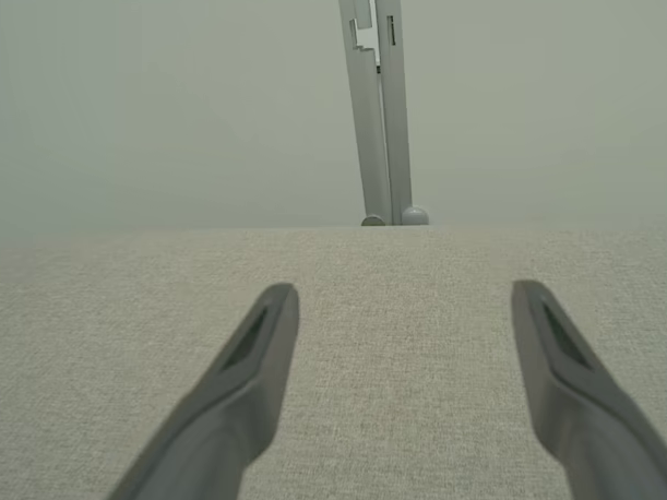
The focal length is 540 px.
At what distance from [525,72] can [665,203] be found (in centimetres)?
25.8

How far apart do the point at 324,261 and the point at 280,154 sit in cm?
39.1

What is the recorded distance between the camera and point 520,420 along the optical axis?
0.25m

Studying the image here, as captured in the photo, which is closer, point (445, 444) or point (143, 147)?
point (445, 444)

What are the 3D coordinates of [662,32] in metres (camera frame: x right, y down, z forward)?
(0.380, -0.252, 0.587)

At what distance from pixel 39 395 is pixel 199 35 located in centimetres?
53.6

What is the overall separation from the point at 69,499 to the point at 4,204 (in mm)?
808

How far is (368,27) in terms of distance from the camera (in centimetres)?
66.6

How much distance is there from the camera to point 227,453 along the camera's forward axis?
0.249 ft

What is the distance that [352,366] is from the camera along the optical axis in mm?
296

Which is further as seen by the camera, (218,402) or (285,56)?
(285,56)

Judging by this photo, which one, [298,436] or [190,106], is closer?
[298,436]

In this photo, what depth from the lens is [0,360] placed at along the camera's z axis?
351 millimetres

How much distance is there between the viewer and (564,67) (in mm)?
631

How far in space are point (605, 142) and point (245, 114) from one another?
0.48m

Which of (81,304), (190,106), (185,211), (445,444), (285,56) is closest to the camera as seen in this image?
(445,444)

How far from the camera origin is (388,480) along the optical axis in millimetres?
231

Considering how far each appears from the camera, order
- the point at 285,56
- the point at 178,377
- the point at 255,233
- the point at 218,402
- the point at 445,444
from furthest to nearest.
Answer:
1. the point at 285,56
2. the point at 255,233
3. the point at 178,377
4. the point at 445,444
5. the point at 218,402

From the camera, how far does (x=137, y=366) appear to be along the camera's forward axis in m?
0.33

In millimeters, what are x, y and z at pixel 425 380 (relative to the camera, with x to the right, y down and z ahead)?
(49, 69, 279)

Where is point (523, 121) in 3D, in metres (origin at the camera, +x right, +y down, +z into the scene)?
(0.245, -0.165, 0.675)

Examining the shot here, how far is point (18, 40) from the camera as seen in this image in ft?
2.55

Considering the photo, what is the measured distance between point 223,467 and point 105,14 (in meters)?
0.79
